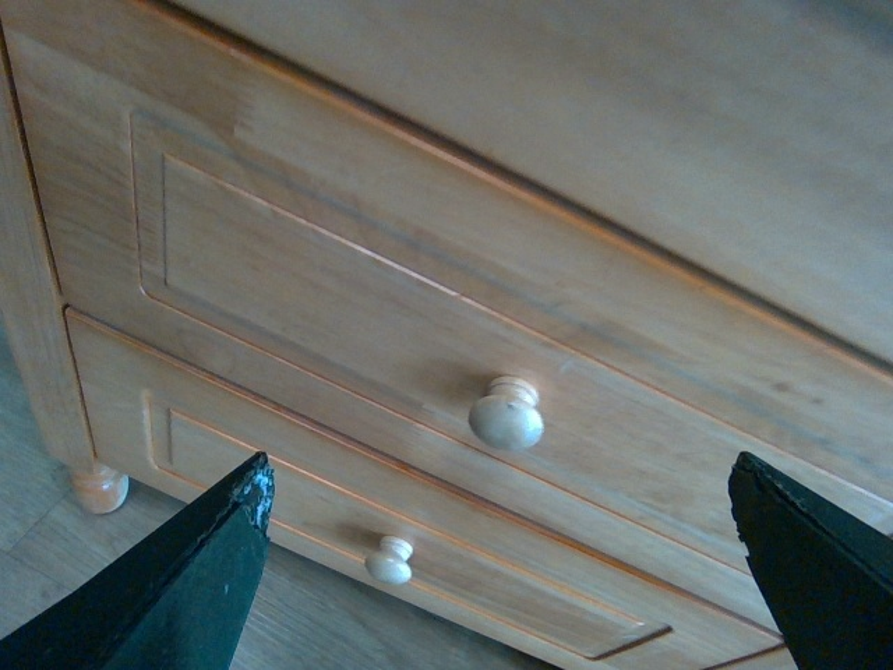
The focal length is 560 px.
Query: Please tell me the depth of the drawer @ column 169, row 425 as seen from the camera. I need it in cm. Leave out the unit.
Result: 28.2
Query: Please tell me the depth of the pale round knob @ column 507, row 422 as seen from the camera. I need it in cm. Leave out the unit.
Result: 17.8
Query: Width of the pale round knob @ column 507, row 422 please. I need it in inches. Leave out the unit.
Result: 0.9
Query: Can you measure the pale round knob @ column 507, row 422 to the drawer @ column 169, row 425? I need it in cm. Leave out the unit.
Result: 19.2
